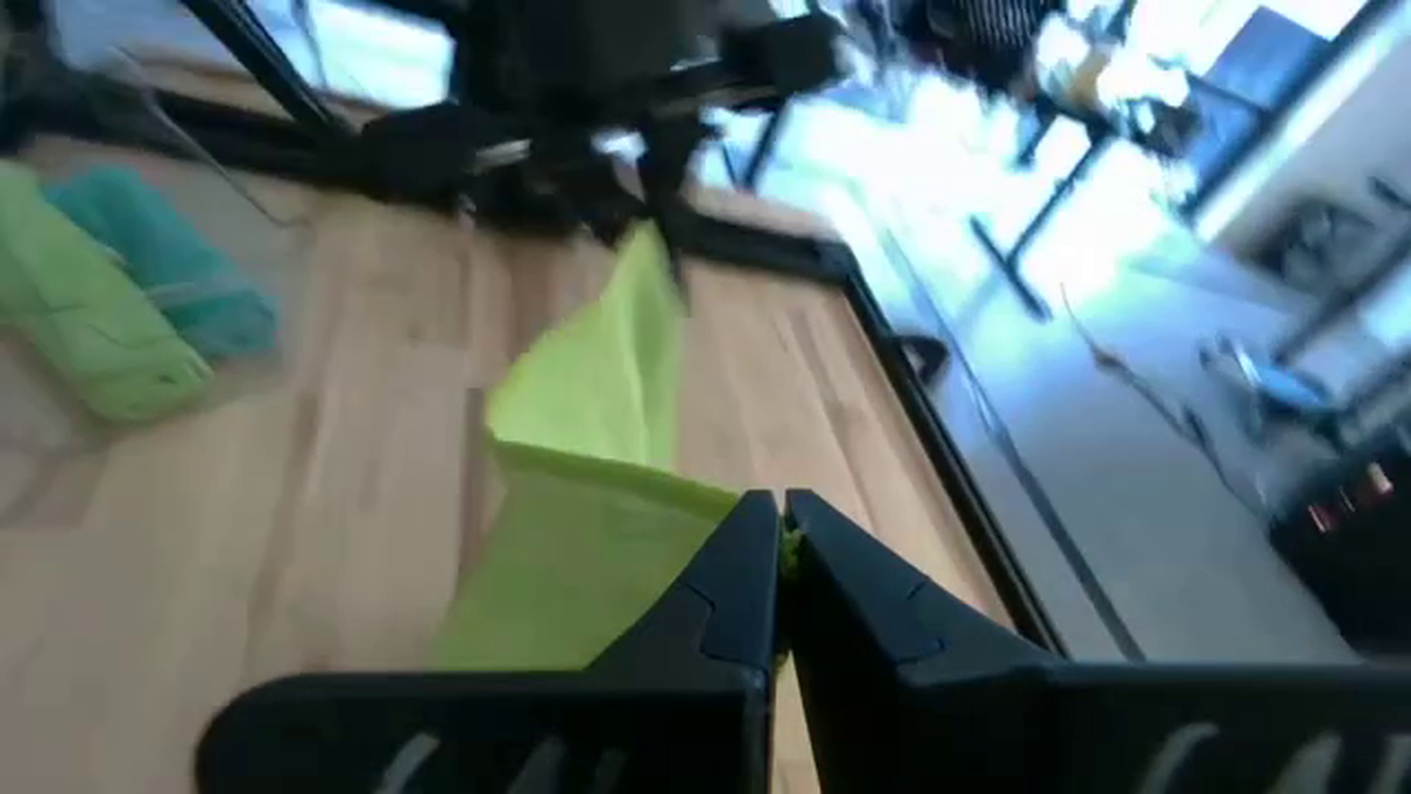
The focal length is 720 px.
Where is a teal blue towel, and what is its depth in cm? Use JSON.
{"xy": [208, 298], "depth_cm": 42.9}
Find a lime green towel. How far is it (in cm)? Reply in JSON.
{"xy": [76, 307], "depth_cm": 38.6}
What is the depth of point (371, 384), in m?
0.489
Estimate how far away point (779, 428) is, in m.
0.610
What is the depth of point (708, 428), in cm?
57.9
